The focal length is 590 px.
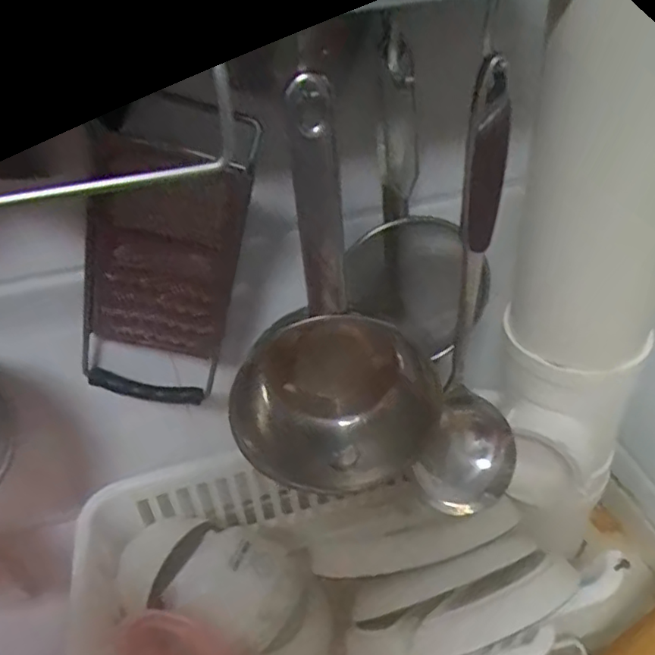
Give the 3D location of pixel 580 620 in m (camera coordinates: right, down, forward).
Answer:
(0.273, 0.317, 0.641)

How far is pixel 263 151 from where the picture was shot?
384 millimetres

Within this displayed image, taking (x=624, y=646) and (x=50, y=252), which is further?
(x=624, y=646)

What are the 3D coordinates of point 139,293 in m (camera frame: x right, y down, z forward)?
(-0.145, -0.026, 0.457)

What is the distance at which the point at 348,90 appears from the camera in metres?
0.403

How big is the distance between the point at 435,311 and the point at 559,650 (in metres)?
0.340

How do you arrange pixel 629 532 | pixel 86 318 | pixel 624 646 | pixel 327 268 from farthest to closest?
pixel 629 532, pixel 624 646, pixel 86 318, pixel 327 268

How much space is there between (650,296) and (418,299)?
0.587 feet

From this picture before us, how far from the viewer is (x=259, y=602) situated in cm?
49.5

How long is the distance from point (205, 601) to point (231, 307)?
0.247 meters

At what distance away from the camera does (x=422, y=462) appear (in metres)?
0.455

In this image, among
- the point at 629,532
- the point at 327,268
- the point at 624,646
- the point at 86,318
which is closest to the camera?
the point at 327,268

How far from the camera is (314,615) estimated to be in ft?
1.666

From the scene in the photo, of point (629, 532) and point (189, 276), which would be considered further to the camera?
point (629, 532)

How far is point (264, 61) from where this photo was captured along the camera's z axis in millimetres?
360

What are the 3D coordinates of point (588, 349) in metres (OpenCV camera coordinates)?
(0.207, 0.017, 0.470)

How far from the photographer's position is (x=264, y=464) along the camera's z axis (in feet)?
1.518

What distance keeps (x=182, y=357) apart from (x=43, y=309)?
114 millimetres

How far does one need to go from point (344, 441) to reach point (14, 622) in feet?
1.722

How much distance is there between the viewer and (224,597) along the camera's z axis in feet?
1.626

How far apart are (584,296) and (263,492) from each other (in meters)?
0.404

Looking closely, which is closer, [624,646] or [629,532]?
[624,646]

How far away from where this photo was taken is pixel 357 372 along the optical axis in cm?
51.2
